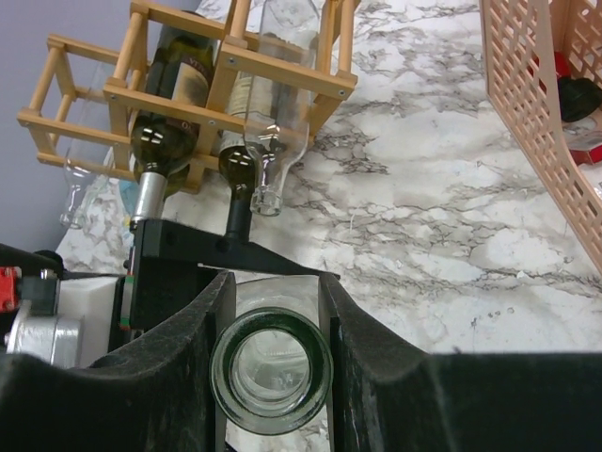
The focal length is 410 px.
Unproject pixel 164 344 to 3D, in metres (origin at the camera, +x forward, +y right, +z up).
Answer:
(0.083, -0.028, -0.024)

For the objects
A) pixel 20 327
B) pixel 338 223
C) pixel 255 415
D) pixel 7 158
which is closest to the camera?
pixel 255 415

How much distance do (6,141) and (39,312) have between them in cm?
66.5

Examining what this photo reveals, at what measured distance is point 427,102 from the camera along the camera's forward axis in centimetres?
52.2

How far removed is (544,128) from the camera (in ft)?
1.198

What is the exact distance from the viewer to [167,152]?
46.1 centimetres

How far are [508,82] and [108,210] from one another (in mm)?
650

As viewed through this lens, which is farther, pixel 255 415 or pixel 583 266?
pixel 583 266

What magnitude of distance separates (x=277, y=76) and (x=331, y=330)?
311mm

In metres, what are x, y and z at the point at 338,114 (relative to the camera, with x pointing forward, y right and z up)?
(0.578, 0.052, 0.157)

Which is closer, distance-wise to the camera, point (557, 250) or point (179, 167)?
point (557, 250)

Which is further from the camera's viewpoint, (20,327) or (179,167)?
(179,167)

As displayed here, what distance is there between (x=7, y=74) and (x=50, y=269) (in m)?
0.585

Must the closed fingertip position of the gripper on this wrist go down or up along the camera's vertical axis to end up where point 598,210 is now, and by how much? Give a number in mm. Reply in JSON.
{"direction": "up", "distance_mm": 32}

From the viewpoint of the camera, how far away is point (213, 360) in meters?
0.102

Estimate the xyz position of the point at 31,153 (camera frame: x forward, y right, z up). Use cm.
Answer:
(71.7, -48.2, 13.0)

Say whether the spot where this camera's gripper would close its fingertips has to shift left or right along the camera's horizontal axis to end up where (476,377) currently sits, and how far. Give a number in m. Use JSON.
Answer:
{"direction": "right", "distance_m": 0.022}

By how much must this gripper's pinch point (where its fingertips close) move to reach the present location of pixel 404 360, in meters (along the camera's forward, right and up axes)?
(-0.077, 0.026, -0.004)

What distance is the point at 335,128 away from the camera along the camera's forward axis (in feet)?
1.872

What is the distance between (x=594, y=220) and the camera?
0.344 m

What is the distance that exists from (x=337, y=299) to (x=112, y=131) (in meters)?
0.477

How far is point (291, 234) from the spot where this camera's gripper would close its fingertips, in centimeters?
39.2

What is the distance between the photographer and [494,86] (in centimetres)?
45.1

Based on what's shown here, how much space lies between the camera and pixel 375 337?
0.281 ft

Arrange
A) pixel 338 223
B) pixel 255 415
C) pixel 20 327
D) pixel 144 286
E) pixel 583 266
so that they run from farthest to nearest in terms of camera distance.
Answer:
1. pixel 338 223
2. pixel 583 266
3. pixel 144 286
4. pixel 20 327
5. pixel 255 415

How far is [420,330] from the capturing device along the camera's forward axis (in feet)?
1.403

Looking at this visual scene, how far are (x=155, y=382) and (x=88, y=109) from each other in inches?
32.28
